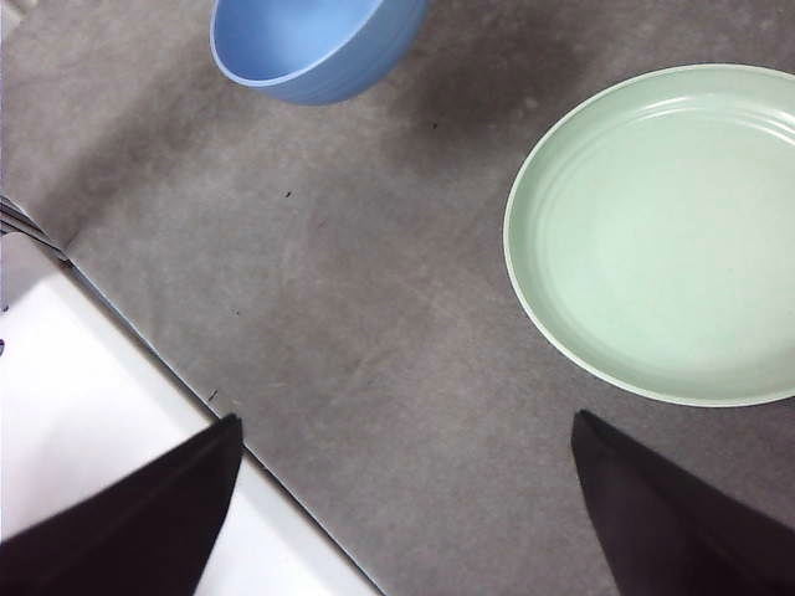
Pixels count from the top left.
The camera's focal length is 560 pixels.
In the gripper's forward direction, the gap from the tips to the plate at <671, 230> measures 208 mm.
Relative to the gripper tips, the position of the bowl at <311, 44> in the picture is higher.
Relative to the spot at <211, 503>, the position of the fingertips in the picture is higher.
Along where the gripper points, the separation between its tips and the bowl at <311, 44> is 291 mm.
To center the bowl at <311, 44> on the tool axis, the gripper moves 62 mm left and 93 mm up.
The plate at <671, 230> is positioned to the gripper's right.
